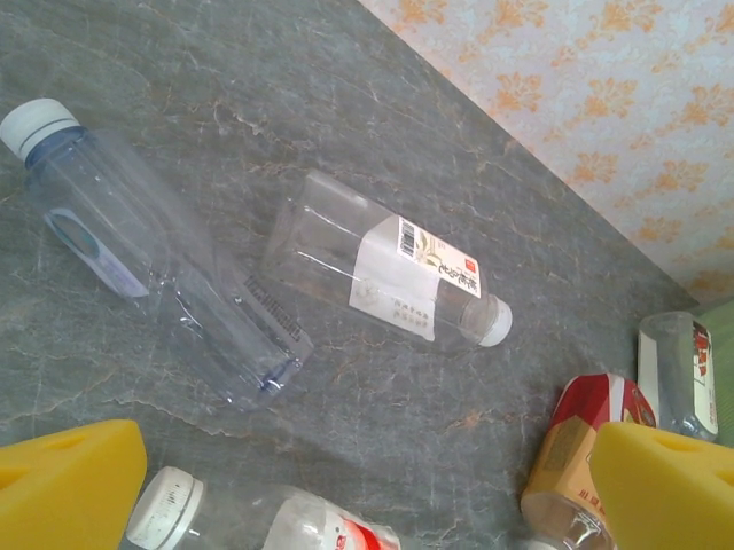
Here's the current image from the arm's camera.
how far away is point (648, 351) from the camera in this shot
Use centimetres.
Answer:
52.0cm
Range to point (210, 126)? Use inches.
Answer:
12.0in
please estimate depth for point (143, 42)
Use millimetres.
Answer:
297mm
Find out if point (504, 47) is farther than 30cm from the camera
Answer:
yep
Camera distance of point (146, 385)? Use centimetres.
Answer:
23.4cm
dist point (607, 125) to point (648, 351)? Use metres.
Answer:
0.263m
